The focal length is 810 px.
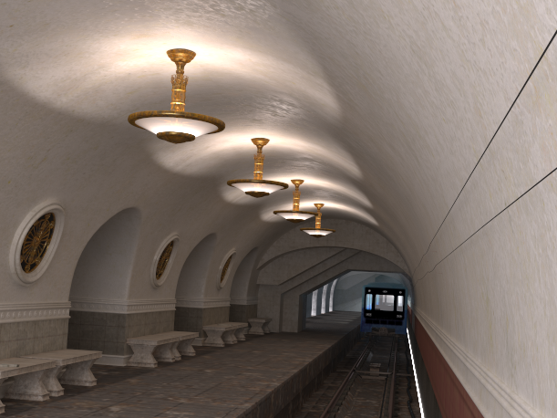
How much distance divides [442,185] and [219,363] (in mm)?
11763

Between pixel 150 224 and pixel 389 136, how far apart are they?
8.66m

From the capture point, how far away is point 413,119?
525 centimetres

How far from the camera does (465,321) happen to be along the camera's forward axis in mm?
5996

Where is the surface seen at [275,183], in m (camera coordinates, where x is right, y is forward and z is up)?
(-0.04, 12.76, 0.39)

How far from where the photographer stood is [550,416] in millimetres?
2638

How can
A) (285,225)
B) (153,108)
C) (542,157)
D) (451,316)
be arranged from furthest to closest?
(285,225) > (153,108) > (451,316) > (542,157)

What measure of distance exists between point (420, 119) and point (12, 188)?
6322 mm

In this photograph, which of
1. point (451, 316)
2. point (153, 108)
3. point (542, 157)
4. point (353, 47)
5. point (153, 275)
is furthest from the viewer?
point (153, 275)

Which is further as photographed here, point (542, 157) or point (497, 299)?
point (497, 299)

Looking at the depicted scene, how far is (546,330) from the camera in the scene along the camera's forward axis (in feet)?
8.65

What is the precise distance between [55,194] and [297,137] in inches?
150

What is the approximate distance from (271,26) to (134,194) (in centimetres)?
718

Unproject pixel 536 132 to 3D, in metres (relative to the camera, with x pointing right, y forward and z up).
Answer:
(0.71, 2.25, 0.21)

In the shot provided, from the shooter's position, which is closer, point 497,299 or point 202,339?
point 497,299

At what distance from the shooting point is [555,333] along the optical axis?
2483 millimetres

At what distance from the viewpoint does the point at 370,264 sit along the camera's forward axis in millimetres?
29475

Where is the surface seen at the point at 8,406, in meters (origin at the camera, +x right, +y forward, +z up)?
(-3.30, 9.79, -2.41)

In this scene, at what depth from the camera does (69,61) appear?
8.18 m

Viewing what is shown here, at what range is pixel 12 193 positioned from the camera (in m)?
9.81

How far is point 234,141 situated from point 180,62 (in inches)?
191

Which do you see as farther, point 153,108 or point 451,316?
point 153,108

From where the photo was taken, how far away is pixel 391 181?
10.2 meters
